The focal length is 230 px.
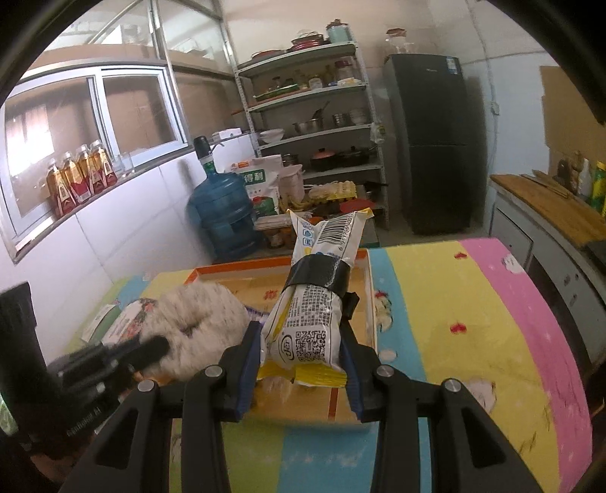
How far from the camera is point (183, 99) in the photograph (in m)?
1.054

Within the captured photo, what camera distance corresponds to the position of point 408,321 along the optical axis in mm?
236

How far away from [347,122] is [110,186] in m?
1.872

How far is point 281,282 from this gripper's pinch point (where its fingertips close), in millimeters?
222

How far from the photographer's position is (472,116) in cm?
110.6

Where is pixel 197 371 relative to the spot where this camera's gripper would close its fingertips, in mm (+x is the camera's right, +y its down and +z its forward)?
(-76, 40, 14)

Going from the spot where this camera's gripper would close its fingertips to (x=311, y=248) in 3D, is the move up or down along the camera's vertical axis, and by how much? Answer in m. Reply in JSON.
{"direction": "up", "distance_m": 0.047}

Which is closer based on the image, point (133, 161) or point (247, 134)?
point (133, 161)

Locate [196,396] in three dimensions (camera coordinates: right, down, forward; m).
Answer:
(-0.034, 0.044, 0.063)

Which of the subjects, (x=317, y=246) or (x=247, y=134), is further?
(x=247, y=134)

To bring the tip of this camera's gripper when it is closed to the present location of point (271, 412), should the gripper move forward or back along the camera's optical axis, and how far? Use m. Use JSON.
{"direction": "forward", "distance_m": 0.057}

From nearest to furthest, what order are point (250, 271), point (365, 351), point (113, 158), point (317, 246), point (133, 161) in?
point (365, 351) → point (317, 246) → point (250, 271) → point (113, 158) → point (133, 161)

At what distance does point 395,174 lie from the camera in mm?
1939

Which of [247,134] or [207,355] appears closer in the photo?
[207,355]

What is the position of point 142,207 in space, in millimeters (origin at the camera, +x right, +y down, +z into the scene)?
(-596, -216, 713)

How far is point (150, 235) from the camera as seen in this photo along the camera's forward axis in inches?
29.66

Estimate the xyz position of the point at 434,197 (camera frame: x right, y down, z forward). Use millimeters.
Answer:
(1071, -535, 1568)

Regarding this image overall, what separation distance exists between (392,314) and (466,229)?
202.6 cm

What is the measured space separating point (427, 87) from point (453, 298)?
1680 millimetres

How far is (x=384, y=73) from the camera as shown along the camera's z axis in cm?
135.5

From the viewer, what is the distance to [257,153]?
1762 mm

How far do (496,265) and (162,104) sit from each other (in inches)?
59.07

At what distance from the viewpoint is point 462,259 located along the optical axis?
289mm

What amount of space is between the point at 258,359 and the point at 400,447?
0.070 metres

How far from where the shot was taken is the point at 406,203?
1.861m

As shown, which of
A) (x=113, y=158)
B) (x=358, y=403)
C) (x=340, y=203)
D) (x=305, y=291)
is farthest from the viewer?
(x=340, y=203)

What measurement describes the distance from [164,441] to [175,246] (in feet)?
3.201
